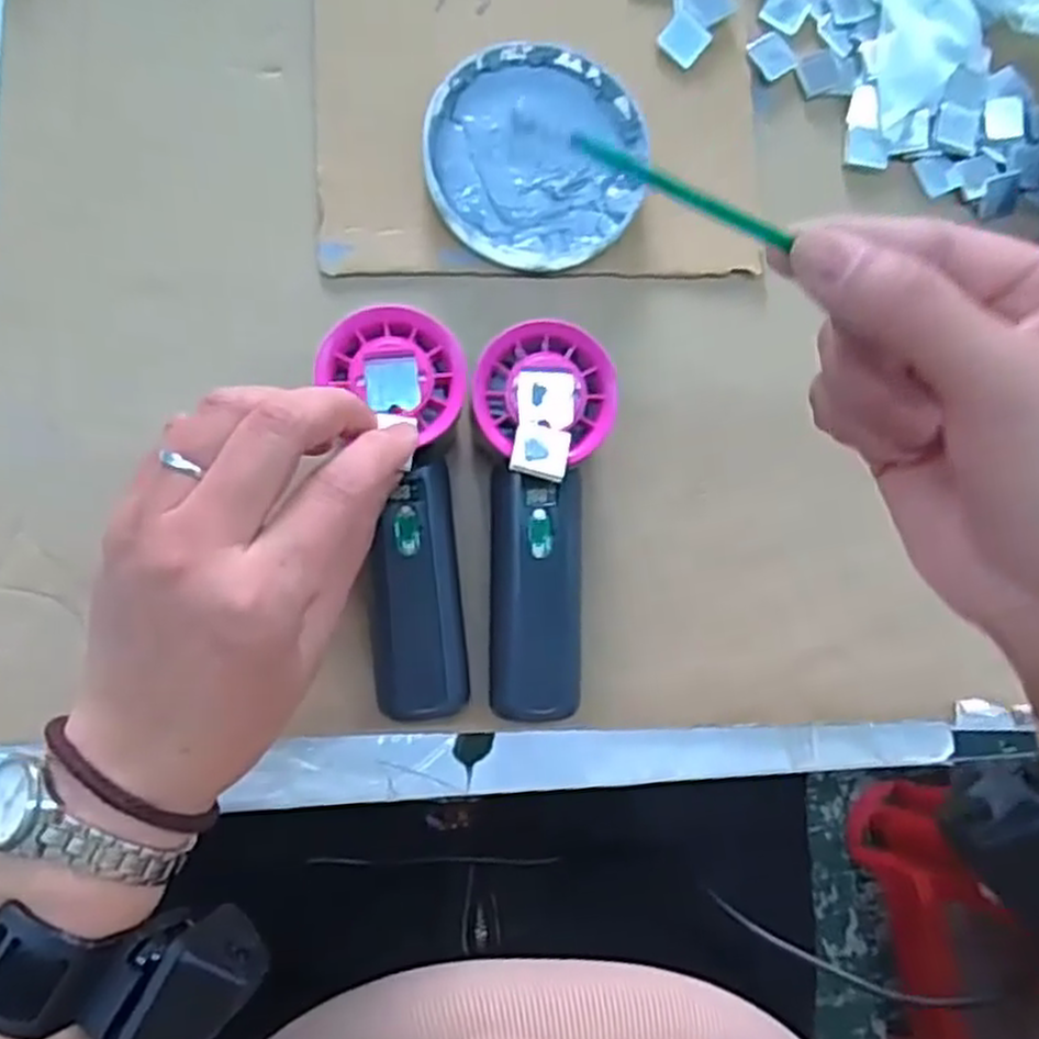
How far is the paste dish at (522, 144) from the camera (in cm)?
39.2
